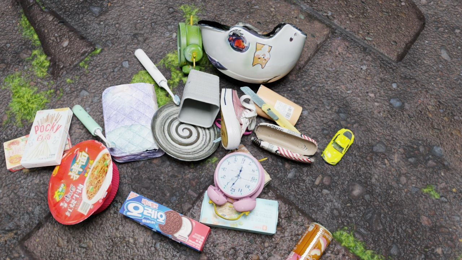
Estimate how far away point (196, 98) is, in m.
0.79
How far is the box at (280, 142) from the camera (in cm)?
83.0
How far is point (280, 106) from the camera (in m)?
0.82
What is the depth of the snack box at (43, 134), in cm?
80.8
